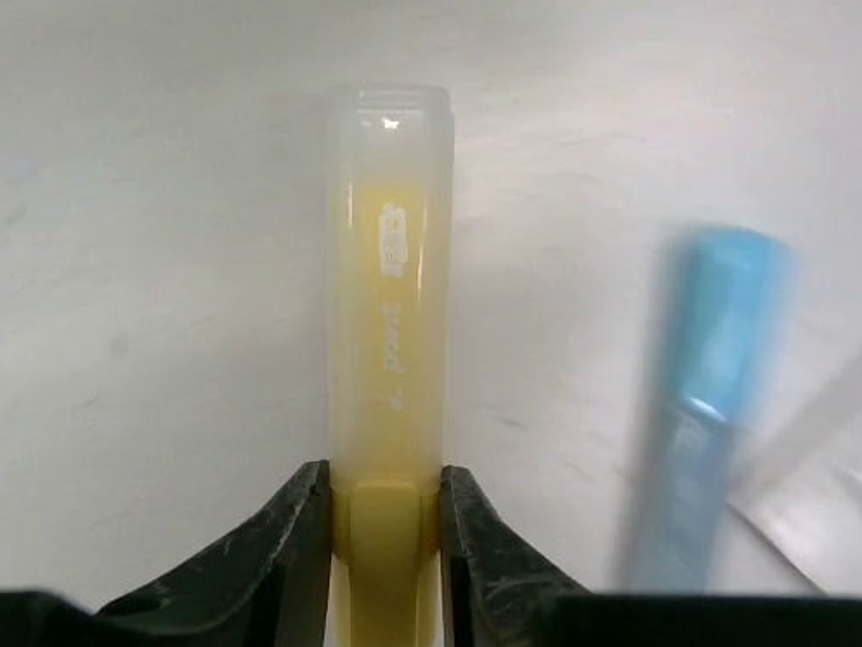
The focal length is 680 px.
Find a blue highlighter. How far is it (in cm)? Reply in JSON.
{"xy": [729, 276], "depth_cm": 16.0}
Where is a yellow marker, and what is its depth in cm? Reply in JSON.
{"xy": [394, 130], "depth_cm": 13.2}
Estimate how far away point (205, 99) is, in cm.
16.9
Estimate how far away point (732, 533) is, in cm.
17.9
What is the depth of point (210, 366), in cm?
18.4
